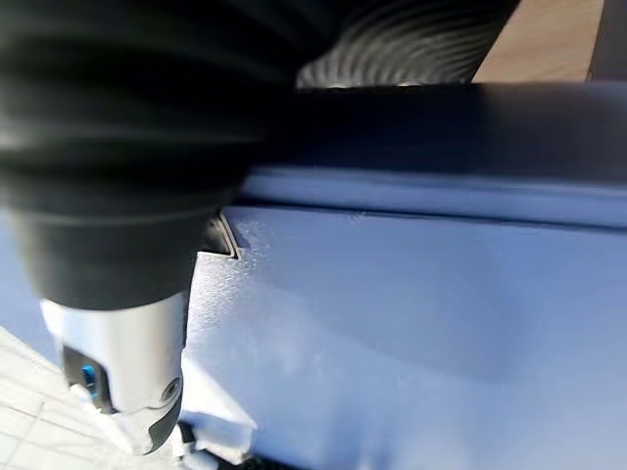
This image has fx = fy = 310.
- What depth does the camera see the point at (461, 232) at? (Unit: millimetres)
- 68 mm.
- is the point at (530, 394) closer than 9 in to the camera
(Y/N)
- Y.
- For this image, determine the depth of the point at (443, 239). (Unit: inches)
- 2.7 in.
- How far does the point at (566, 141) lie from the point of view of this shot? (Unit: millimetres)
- 60 mm.
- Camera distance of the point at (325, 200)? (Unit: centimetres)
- 7.3 cm.
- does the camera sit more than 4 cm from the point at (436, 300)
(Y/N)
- Y.
